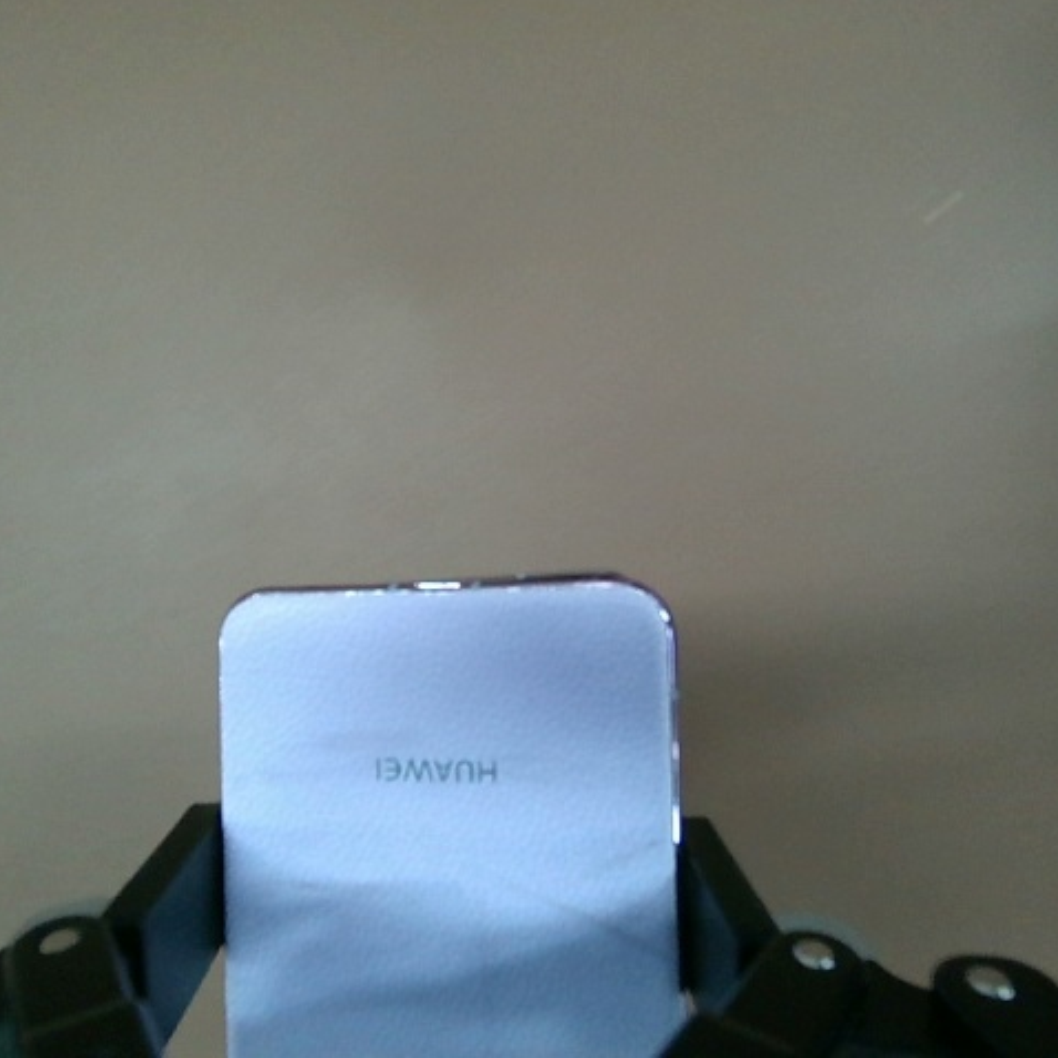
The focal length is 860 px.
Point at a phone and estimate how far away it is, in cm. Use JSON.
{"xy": [450, 753], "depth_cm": 13.9}
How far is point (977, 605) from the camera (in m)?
0.30
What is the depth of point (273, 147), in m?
0.29
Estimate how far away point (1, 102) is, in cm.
29.1
